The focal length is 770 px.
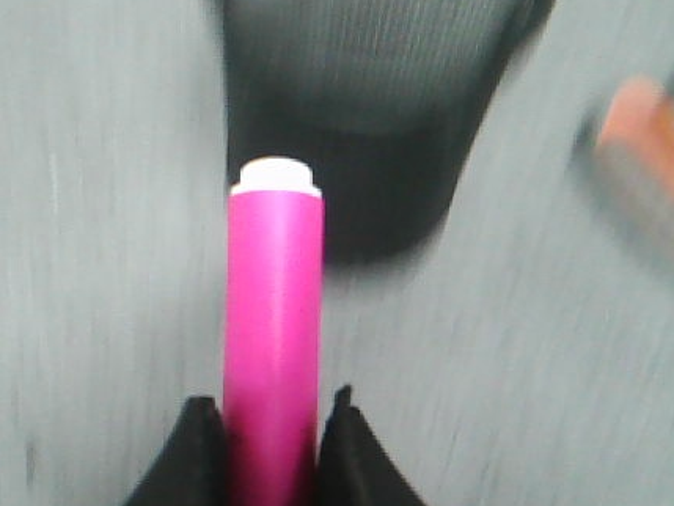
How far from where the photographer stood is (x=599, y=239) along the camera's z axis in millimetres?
290

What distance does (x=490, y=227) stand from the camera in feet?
0.95

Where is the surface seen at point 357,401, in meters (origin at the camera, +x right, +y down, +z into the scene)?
(0.007, 0.048, 0.255)

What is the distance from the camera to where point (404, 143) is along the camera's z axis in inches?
7.68

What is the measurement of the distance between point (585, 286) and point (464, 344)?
5.0 centimetres

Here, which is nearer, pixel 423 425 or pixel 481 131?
pixel 423 425

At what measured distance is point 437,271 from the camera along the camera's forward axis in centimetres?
27.9

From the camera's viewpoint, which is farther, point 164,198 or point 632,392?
point 164,198

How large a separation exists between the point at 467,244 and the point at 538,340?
1.63 inches

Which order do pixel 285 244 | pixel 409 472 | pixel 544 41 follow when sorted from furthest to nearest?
pixel 544 41, pixel 409 472, pixel 285 244

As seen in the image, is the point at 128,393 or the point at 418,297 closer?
the point at 128,393

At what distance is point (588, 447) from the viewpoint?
254 millimetres

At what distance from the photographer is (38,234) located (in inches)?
10.77

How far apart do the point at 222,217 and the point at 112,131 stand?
5.9 cm

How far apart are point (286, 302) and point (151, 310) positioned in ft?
0.56

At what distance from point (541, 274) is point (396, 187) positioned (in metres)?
0.09

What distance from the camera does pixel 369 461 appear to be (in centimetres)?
9.5

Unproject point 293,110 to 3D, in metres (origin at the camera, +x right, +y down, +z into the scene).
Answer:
(-0.011, -0.035, 0.187)

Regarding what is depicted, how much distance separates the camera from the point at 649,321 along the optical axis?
0.906 ft

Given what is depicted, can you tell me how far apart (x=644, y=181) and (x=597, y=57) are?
0.06 m

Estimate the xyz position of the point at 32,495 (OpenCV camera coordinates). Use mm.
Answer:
(-93, 74, 232)

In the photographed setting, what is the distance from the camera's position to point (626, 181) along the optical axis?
0.996 feet

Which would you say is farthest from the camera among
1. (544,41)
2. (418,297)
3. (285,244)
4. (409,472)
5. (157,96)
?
(544,41)
